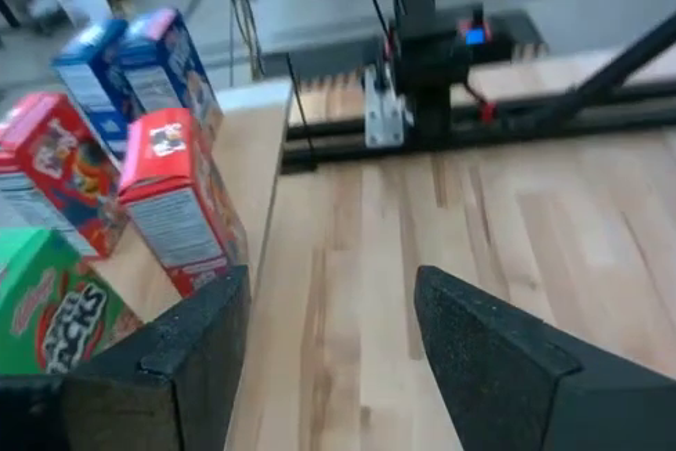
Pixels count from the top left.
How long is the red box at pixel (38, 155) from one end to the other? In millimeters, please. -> around 126 mm
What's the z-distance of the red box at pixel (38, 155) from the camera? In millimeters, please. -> around 314 mm
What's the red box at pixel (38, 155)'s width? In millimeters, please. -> around 80 mm
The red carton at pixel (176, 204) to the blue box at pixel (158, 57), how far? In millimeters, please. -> around 190 mm
